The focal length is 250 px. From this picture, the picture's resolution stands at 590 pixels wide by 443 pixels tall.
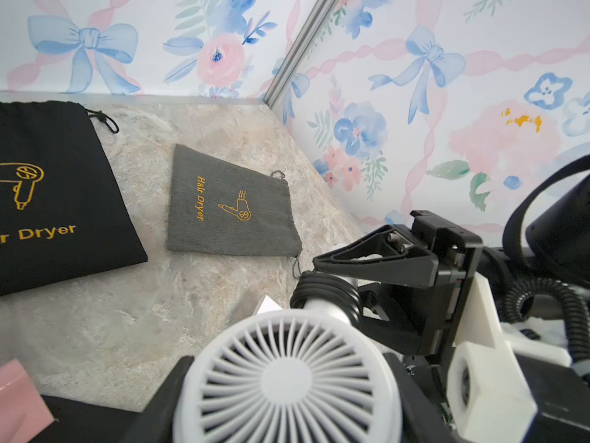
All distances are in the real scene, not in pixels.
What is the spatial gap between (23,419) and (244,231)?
32.3 cm

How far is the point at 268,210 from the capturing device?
516 millimetres

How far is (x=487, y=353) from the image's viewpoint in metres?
0.120

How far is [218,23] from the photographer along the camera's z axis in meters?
0.500

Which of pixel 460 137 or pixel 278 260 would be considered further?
pixel 460 137

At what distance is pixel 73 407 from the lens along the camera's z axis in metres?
0.223

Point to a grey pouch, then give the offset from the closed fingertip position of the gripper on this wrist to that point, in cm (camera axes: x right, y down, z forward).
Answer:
[230, 207], offset (-12.2, -7.6, 37.4)

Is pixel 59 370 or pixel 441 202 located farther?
pixel 441 202

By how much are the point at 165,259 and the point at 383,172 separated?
0.596m

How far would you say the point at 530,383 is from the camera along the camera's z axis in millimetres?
108

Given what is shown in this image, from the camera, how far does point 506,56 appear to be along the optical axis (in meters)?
0.507

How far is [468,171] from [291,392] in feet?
2.264

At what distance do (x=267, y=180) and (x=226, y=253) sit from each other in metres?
0.207

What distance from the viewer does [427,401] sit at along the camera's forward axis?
0.064 m

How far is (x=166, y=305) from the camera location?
31.9cm

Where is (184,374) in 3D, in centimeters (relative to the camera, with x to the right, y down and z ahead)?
(-3.2, 4.2, 7.1)

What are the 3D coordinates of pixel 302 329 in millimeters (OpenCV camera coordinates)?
(2, 34, 83)
